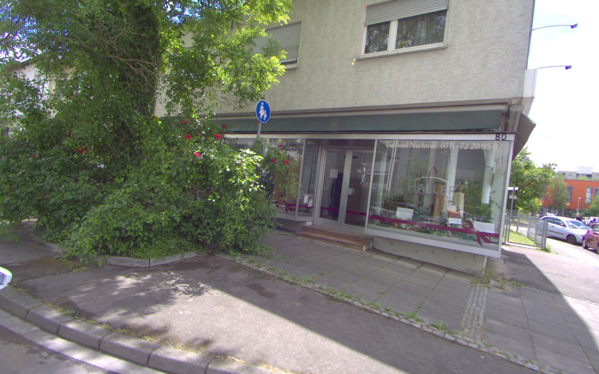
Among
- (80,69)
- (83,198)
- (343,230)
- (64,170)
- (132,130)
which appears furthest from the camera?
(343,230)

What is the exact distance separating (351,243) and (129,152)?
5167mm

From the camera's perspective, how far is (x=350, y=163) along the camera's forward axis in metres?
8.76

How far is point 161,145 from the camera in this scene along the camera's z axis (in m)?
5.96

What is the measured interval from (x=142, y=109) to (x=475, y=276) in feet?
24.5

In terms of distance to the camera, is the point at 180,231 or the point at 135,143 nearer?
the point at 180,231

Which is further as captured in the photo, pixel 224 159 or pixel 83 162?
pixel 83 162

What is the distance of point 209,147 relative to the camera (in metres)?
5.55

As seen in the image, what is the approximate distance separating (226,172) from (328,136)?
3.43 m

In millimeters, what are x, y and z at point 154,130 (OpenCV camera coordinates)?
(-2897, -1237, 6092)

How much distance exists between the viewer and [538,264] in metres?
9.25

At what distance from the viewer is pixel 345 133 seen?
25.2ft

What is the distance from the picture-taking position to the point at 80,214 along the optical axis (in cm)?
517

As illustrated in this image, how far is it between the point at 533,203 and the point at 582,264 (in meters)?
32.0

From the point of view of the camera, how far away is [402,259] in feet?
23.3

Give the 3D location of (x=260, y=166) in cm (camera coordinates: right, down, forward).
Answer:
(-63, -43, 480)

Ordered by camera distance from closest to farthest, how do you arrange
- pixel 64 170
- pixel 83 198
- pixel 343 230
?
pixel 83 198
pixel 64 170
pixel 343 230

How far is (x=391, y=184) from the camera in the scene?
12698 millimetres

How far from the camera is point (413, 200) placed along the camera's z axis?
12.2m

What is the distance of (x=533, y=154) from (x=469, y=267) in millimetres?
36463

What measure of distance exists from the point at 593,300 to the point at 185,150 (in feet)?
26.4

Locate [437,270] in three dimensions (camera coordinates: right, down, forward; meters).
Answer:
(2.88, 1.52, 6.51)

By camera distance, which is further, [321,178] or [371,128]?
[321,178]
